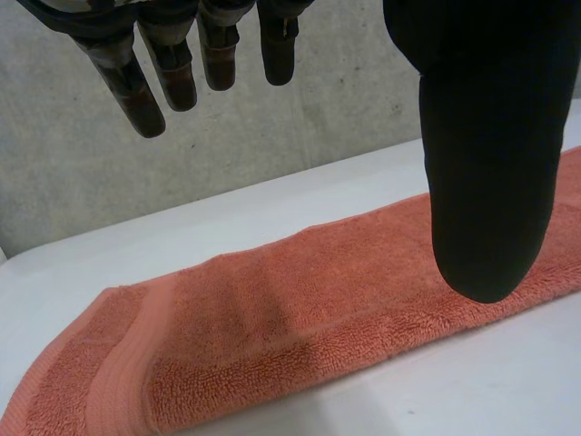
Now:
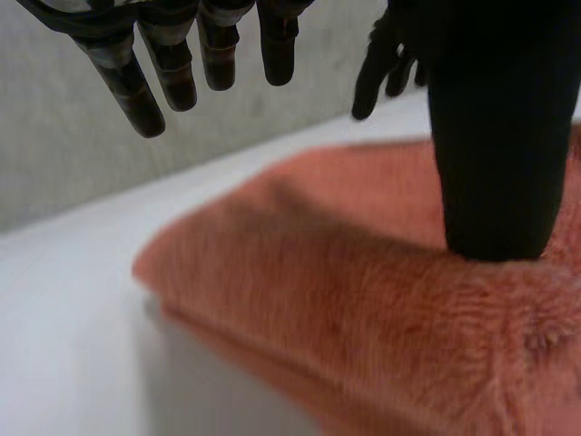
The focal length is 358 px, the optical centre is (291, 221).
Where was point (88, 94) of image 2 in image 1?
[263, 95]
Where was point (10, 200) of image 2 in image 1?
[198, 176]
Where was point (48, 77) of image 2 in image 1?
[238, 81]
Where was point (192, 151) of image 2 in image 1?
[335, 147]
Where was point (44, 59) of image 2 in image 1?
[237, 66]
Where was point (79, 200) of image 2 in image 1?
[244, 180]
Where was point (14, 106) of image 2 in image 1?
[212, 103]
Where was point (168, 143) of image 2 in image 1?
[317, 139]
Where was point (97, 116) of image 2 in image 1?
[267, 113]
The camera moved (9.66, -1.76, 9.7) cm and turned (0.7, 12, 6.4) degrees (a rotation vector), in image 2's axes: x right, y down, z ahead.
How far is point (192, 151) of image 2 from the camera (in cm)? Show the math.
Match in image 1: (335, 147)
Lens distortion: small
With the camera's turn undone = (335, 147) rotated by (-0.7, -12, -6.4) degrees = (252, 151)
Shift in x = 252 - 192 = 60 px
Pixels from centre = 252 - 291 = -39 px
Depth = (focal length × move right - pixels from centre × move ahead) / shift = (358 × 9.66 - (-39) × 9.7) / 60 = (3458.28 - (-378.3)) / 60 = 3836.58 / 60 = 63.9 cm
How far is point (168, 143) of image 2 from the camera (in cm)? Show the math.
Match in image 1: (317, 139)
Lens distortion: small
With the camera's turn undone = (317, 139) rotated by (-0.7, -12, -6.4) degrees = (233, 145)
Shift in x = 233 - 168 = 65 px
Pixels from centre = 233 - 291 = -58 px
Depth = (focal length × move right - pixels from centre × move ahead) / shift = (358 × 9.66 - (-58) × 9.7) / 65 = (3458.28 - (-562.6)) / 65 = 4020.88 / 65 = 61.9 cm
